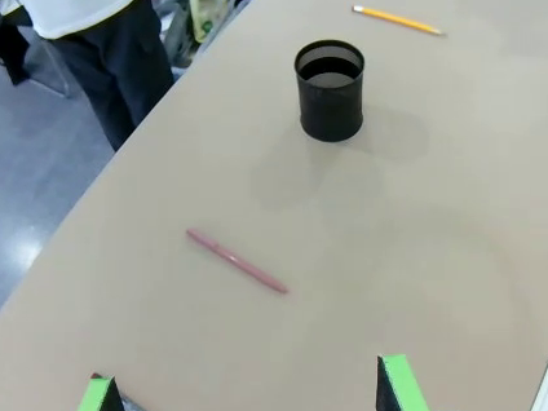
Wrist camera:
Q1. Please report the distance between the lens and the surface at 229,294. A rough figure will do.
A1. 0.51 m

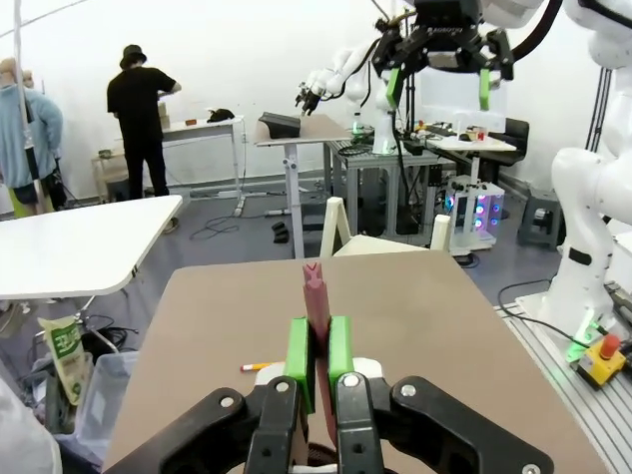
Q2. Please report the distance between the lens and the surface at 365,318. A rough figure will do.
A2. 0.58 m

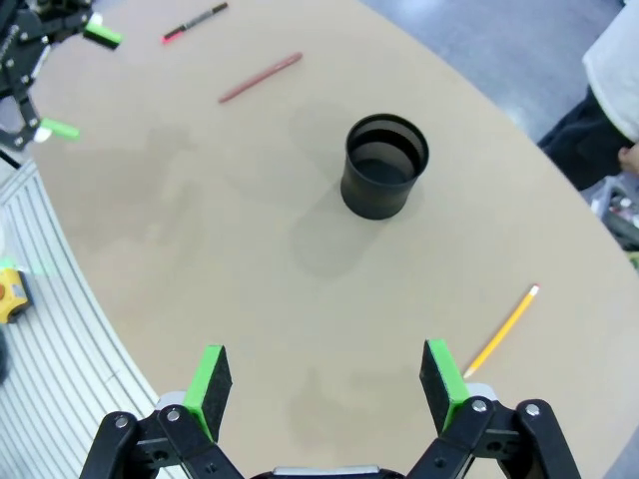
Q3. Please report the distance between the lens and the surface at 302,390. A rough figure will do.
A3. 0.37 m

